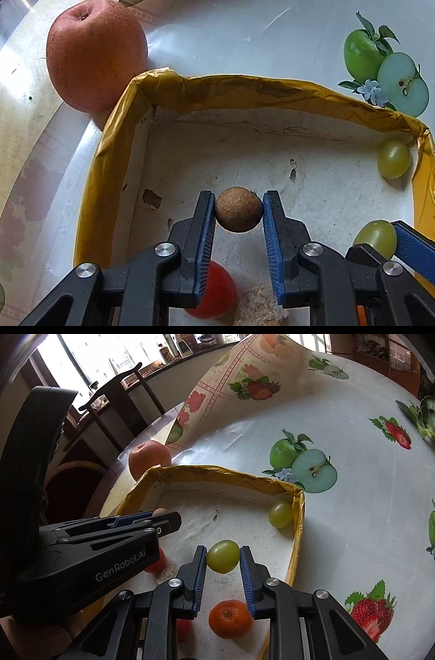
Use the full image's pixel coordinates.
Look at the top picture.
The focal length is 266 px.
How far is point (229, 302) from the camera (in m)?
0.11
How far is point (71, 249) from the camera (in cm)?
13.1
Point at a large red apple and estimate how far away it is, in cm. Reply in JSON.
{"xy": [96, 55], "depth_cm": 12.5}
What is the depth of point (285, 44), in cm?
19.2
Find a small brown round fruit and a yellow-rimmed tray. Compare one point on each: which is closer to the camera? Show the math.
Small brown round fruit: pixel (238, 208), depth ≈ 10.7 cm
Yellow-rimmed tray: pixel (251, 89), depth ≈ 13.5 cm
Comparison: 10.7 < 13.5
Closer: small brown round fruit
